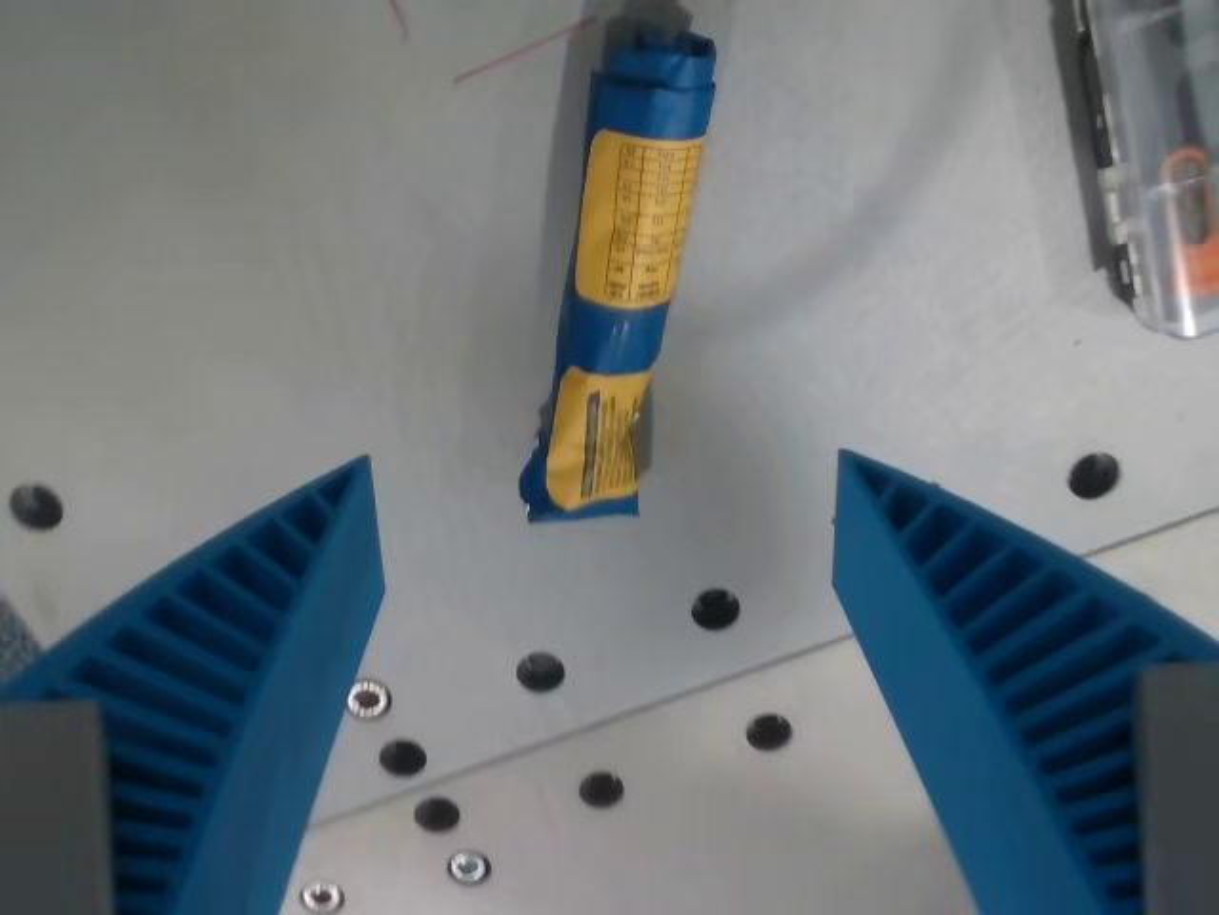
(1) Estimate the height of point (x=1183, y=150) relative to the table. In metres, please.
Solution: 0.017 meters
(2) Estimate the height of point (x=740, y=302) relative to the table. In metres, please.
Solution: 0.000 meters
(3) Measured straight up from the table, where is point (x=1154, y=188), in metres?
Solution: 0.016 meters
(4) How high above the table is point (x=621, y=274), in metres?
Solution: 0.035 meters
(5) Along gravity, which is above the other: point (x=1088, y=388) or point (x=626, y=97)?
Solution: point (x=626, y=97)
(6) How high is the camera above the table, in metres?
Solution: 0.361 meters
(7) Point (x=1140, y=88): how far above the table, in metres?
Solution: 0.016 meters
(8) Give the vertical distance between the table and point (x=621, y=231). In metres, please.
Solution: 0.035 meters
